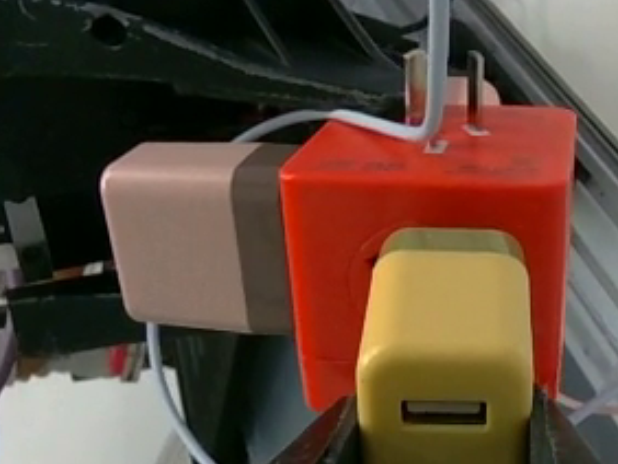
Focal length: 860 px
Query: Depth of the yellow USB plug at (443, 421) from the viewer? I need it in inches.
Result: Around 5.0 in
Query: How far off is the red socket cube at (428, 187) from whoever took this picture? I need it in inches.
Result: Around 6.3 in
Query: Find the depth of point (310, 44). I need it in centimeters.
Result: Around 24.7 cm
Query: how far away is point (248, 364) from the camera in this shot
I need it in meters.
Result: Around 0.937 m
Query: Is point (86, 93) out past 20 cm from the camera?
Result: Yes
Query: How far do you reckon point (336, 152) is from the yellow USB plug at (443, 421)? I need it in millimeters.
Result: Around 68 mm
